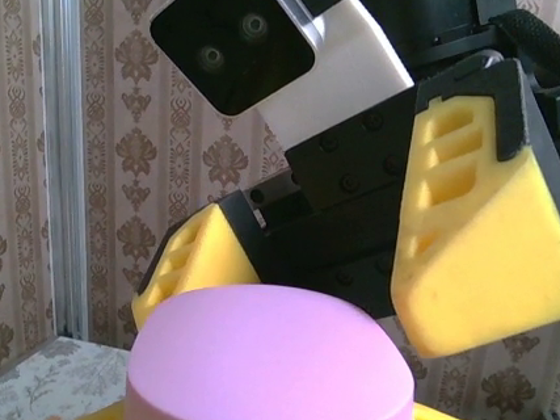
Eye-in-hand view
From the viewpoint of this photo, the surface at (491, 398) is 70.1 cm away.
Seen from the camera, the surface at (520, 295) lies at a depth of 9.3 cm.
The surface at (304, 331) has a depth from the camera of 7.2 cm.
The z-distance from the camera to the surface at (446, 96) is 13.0 cm.
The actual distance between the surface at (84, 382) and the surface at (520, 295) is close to 68.1 cm.
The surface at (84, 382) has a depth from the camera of 66.1 cm.
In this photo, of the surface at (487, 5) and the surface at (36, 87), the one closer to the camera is the surface at (487, 5).
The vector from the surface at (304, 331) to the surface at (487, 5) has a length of 20.7 cm.
